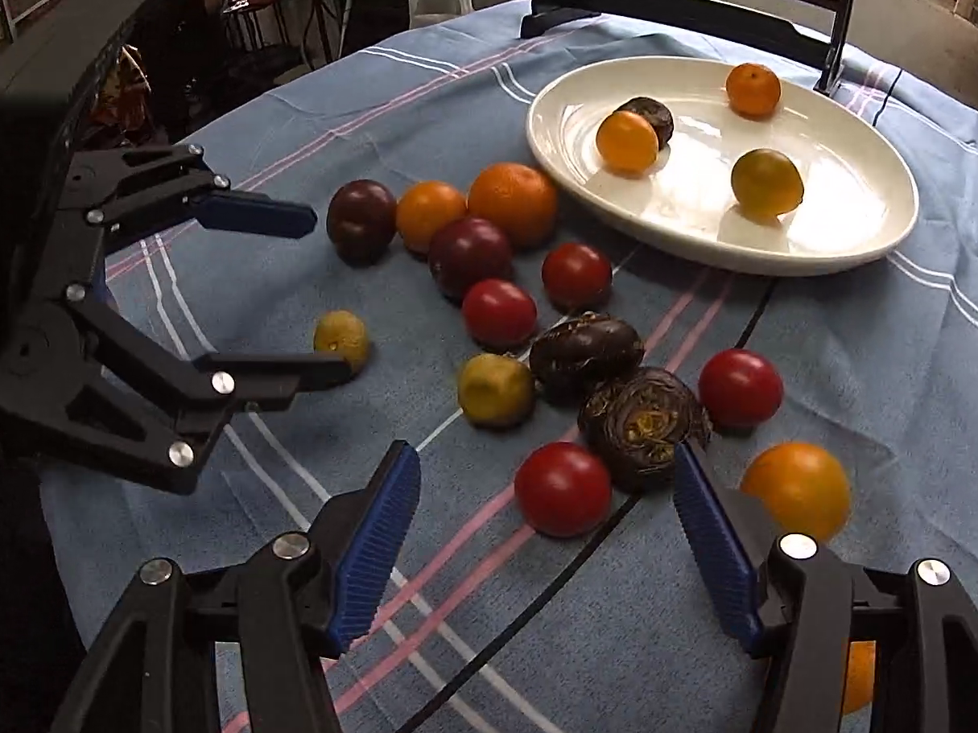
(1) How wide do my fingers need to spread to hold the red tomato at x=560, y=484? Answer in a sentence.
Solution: It measures about 1.2 in.
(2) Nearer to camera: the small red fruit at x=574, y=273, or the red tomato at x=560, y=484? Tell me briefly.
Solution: Closer: the red tomato
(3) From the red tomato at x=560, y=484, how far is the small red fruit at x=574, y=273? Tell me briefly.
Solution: About 3.8 in apart.
